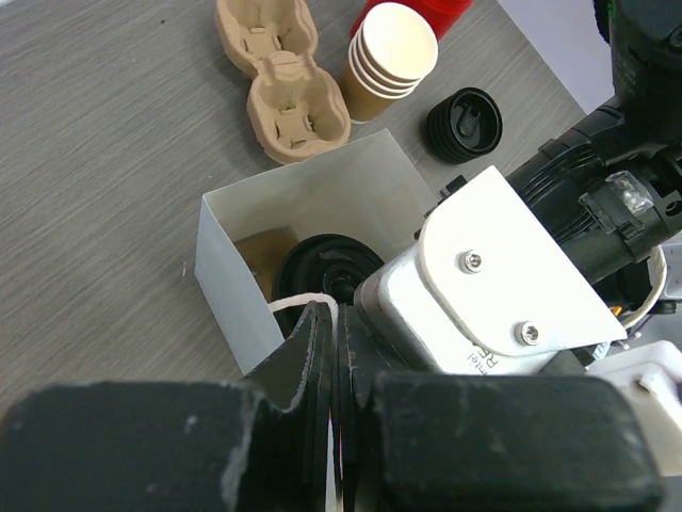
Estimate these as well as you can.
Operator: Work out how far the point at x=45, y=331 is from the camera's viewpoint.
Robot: 390mm.
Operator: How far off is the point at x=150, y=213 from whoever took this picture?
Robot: 442mm.
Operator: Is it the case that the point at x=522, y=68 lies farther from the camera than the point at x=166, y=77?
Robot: Yes.
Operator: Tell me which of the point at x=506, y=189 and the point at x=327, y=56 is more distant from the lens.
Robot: The point at x=327, y=56.
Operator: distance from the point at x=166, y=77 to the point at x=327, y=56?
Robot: 209mm.
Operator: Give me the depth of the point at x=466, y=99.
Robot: 550mm.
